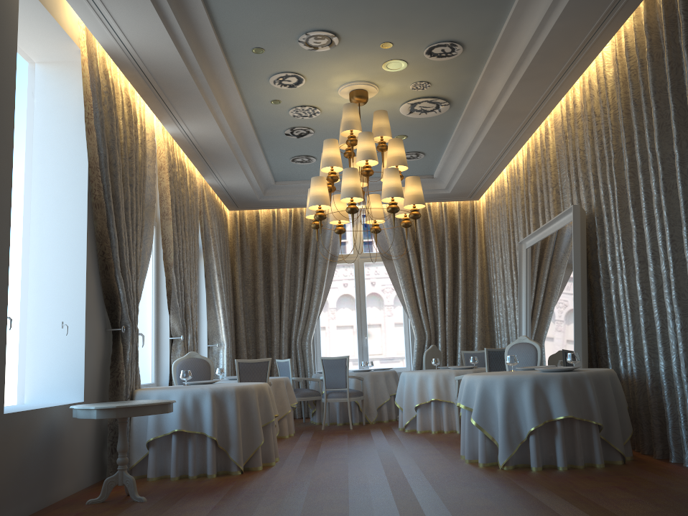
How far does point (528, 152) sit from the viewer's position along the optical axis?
949 cm

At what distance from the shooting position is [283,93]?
7898 mm

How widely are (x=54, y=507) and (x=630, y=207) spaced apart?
573 cm

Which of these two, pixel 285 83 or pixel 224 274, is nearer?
pixel 285 83

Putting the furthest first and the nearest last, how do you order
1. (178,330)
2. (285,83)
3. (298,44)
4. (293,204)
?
(293,204), (178,330), (285,83), (298,44)

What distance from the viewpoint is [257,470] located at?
20.5 ft

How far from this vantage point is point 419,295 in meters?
12.2

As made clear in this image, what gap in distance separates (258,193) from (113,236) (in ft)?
18.2

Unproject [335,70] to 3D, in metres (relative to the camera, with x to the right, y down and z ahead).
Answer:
(-0.09, -2.15, 7.34)

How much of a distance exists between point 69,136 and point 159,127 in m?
2.31

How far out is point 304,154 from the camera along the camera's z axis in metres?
10.2

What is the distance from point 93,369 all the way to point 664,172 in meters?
5.51

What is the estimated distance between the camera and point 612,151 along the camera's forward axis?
661cm

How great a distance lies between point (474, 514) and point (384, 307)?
1509 centimetres

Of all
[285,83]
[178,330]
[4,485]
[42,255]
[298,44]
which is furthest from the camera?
[178,330]

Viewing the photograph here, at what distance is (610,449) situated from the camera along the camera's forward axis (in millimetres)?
5711

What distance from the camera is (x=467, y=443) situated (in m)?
6.16

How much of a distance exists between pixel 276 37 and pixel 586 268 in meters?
4.13

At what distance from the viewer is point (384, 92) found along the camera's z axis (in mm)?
7978

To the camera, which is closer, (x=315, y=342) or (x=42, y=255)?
(x=42, y=255)

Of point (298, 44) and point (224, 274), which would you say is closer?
point (298, 44)

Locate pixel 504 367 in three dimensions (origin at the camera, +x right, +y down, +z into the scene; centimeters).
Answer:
(210, 144, 831)

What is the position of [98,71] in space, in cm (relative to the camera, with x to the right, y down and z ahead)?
(-237, -180, 620)
